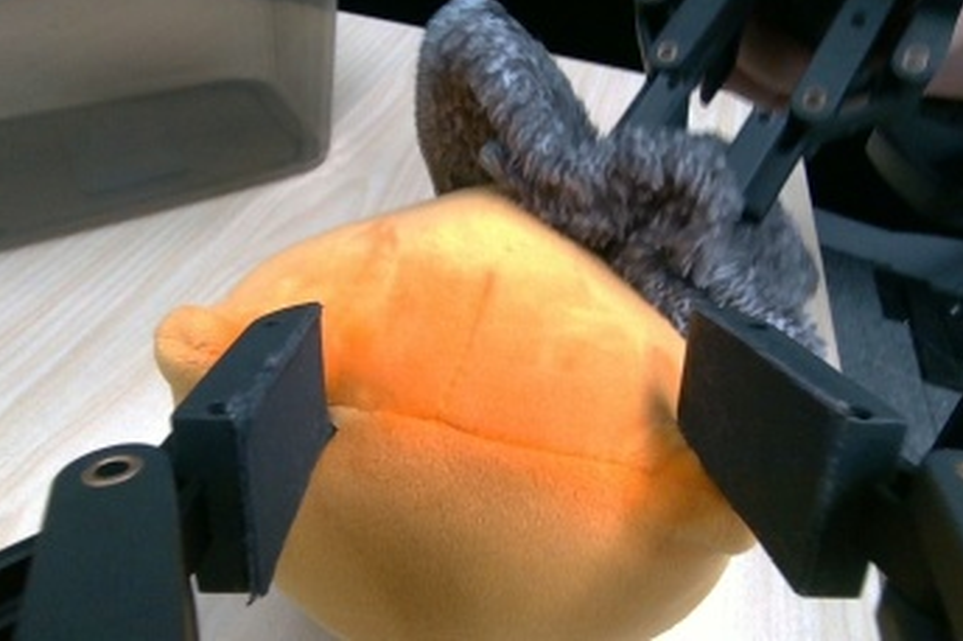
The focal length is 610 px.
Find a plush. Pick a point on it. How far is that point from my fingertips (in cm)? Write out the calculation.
Where the fingertips would meet: pixel (505, 340), depth ≈ 11.2 cm
Plush: pixel (519, 516), depth ≈ 9.0 cm
Forward = object depth - fingertip depth = 9.0 - 11.2 = -2.2 cm
Right of the fingertips ≈ 0.0 cm
Down from the fingertips ≈ 2.5 cm
Distance = √(forward² + right² + down²) = √((-2.2)² + 0.0² + 2.5²) = 3.3 cm
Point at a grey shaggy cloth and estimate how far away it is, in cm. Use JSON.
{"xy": [634, 188], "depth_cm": 12.7}
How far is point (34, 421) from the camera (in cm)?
20.5
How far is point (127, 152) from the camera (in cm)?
26.1
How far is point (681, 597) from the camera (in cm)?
9.7
